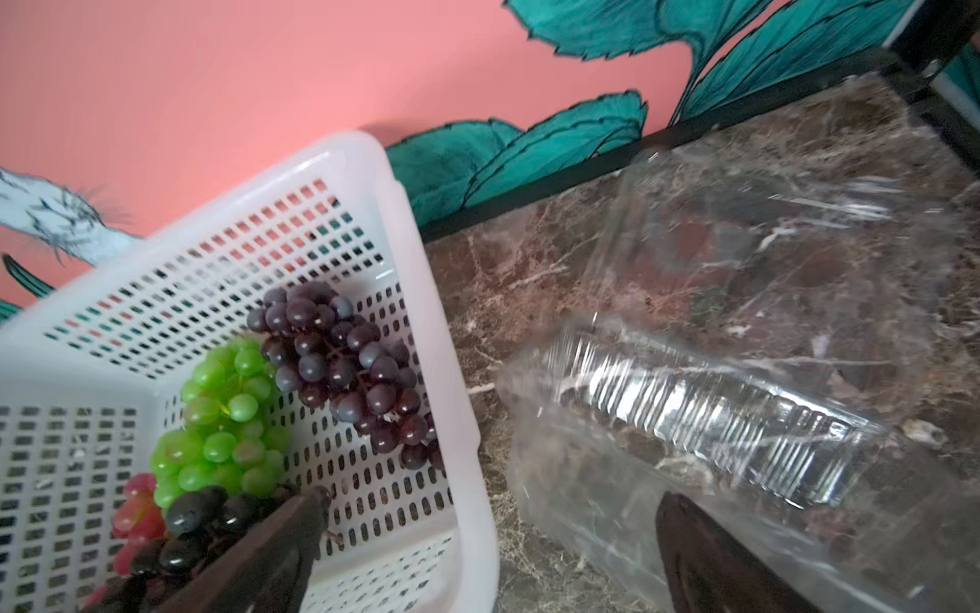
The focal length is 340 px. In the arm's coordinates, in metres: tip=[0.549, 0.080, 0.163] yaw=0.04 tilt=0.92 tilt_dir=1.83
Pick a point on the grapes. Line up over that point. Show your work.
Grapes: pixel (338, 360)
Where the gripper would land: (548, 495)
Offset right in the picture: about -0.129 m
Offset up in the picture: about 0.077 m
Picture right, in the arm's axes = (cos(yaw), sin(yaw)) = (cos(0.04), sin(0.04)) = (0.999, 0.040)
Picture up, in the arm's axes = (-sin(yaw), cos(yaw)) = (-0.040, 0.999)
Move = offset right * picture right + offset up * picture up = -0.129 * (0.999, 0.040) + 0.077 * (-0.040, 0.999) = (-0.132, 0.072) m
New position = tip + move = (0.549, 0.080) + (-0.132, 0.072) = (0.417, 0.152) m
Length of the move = sqrt((-0.132)^2 + 0.072^2) = 0.150 m
Lined up before the move (within 0.02 m)? 0.150 >= 0.02, so no
